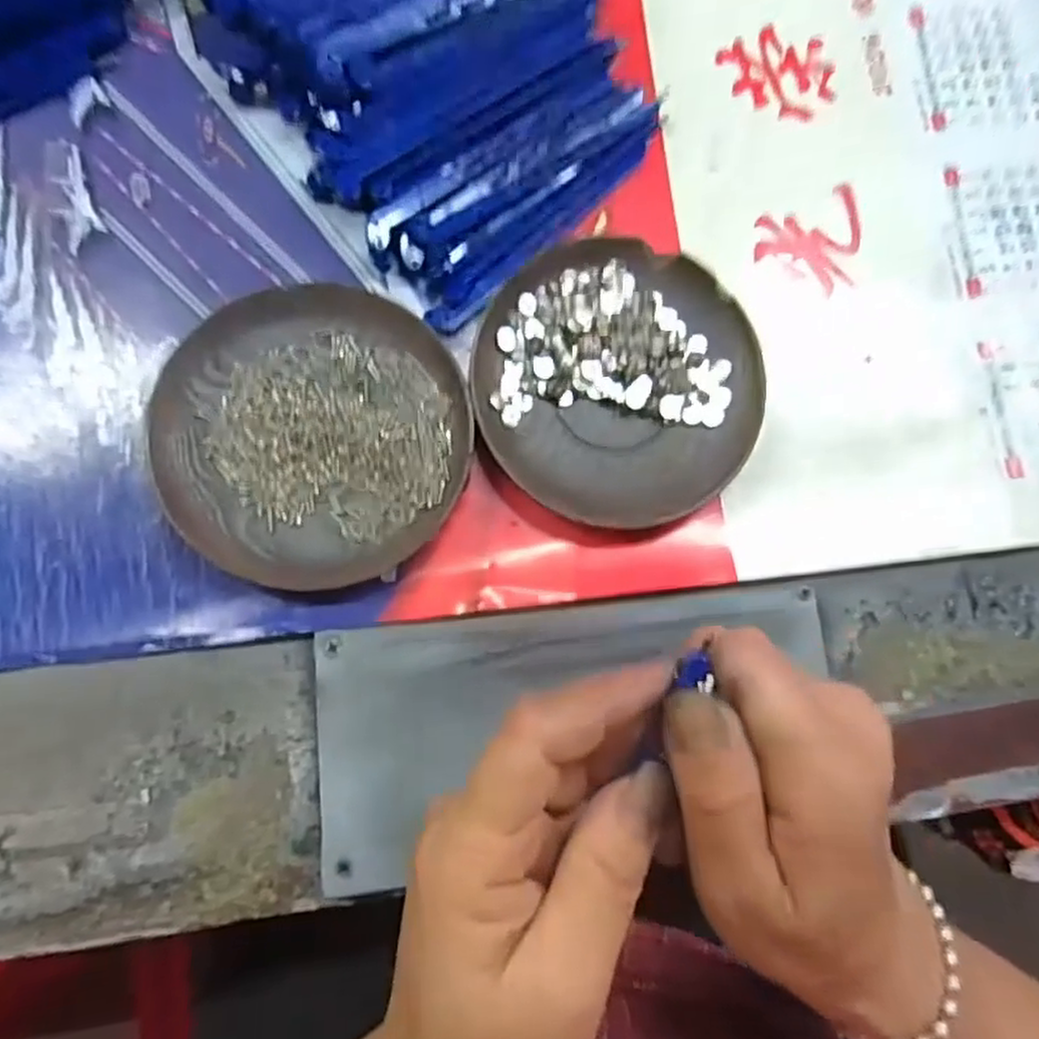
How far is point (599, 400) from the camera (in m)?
0.295
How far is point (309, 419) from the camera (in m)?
0.282
